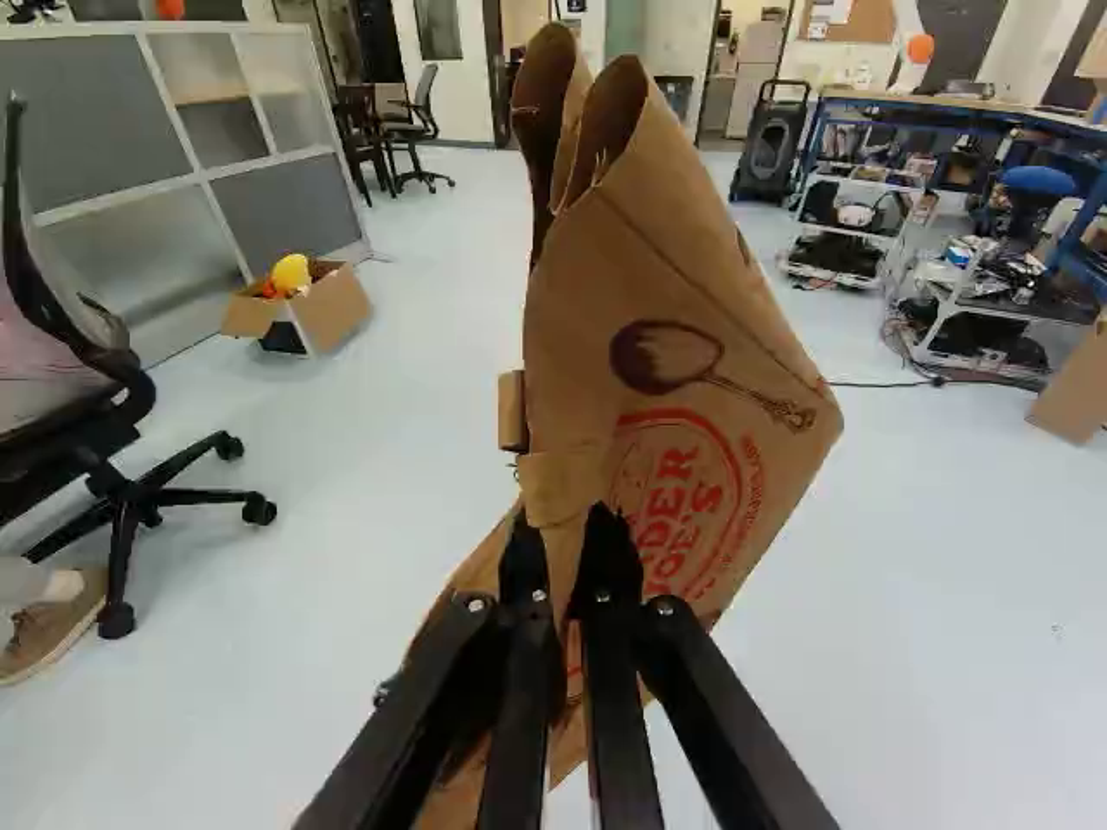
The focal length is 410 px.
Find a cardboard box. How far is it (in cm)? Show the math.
Pixel: (308, 324)
Edge pixels: (242, 336), (362, 289)
Size in the image = sqrt((362 - 242)^2 + (336 - 289)^2) = 129 px
Real size ≈ 58.8 cm
Depth = focal length * real size / size in the image = 410 * 58.8 / 129 = 186.9 cm
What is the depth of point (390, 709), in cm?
9.4
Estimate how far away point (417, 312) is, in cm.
228.7
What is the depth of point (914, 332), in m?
2.009
